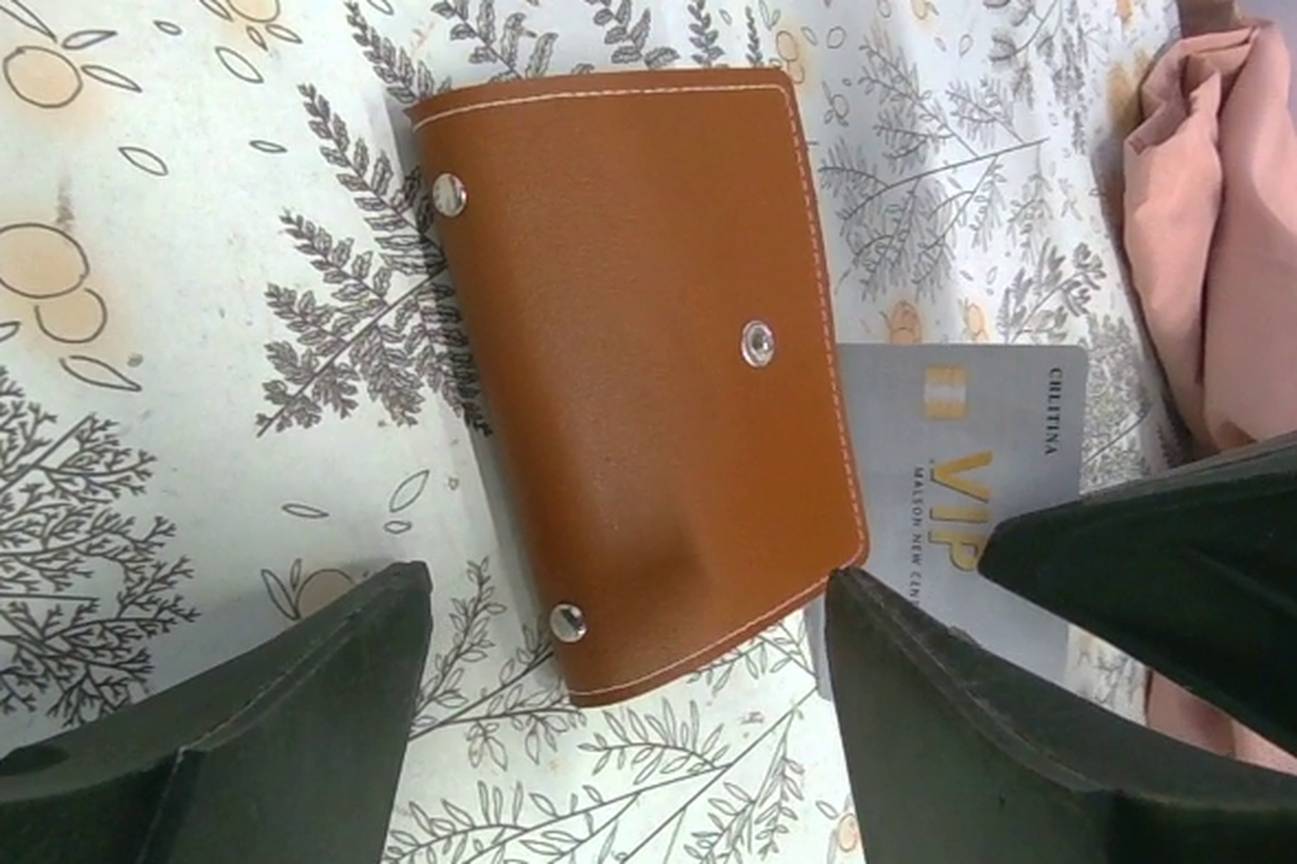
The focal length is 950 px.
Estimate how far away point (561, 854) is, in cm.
17.0
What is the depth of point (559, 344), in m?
0.155
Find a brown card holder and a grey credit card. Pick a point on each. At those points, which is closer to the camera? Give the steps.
Brown card holder: pixel (621, 183), depth ≈ 16.1 cm
Grey credit card: pixel (963, 414), depth ≈ 19.8 cm
Depths: 16.1 < 19.8
Answer: brown card holder
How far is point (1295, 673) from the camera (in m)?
0.178
